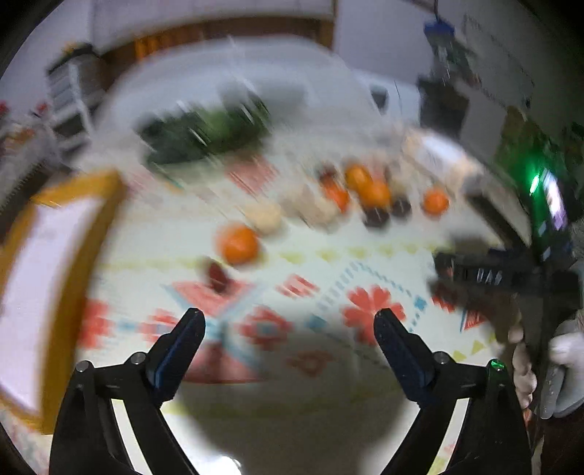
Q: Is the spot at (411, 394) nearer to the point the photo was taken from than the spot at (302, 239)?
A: Yes.
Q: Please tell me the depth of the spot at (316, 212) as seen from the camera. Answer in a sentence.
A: Its depth is about 8.2 inches.
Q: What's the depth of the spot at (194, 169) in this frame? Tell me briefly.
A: Close to 10.3 inches.
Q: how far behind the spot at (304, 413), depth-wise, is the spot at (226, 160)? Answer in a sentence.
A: My estimate is 6.3 inches.
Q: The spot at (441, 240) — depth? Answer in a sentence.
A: That's 8.9 inches.
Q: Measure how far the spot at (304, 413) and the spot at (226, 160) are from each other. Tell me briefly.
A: approx 11.4 inches
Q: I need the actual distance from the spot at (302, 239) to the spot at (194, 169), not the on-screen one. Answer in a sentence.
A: That's roughly 6.8 inches.
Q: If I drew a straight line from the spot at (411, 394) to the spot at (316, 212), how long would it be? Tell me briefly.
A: About 6.8 inches, straight-line.
